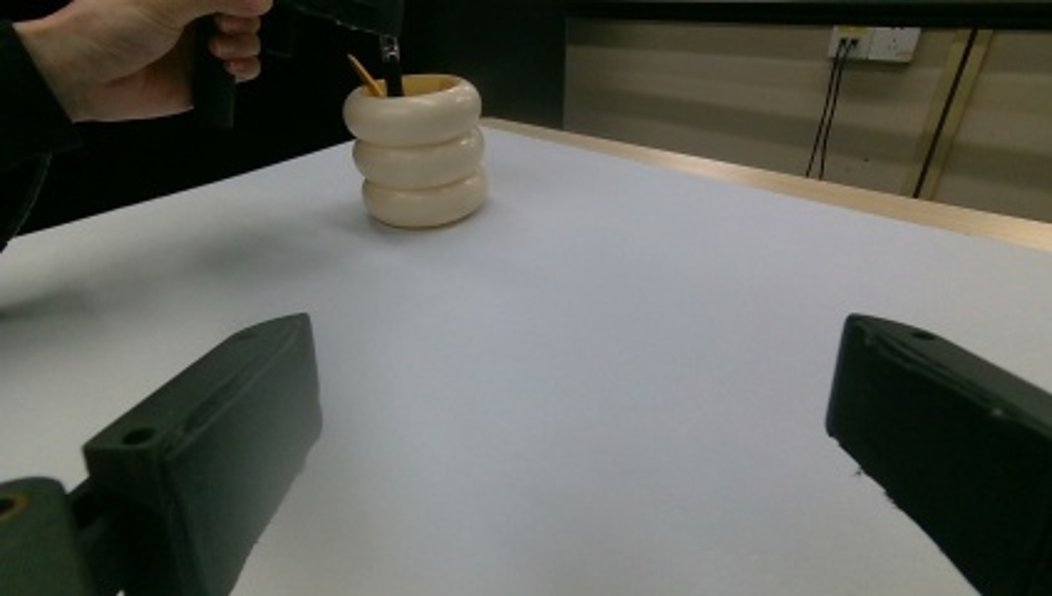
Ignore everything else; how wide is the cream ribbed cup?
9.5 centimeters

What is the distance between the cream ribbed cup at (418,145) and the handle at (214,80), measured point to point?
13.2 centimeters

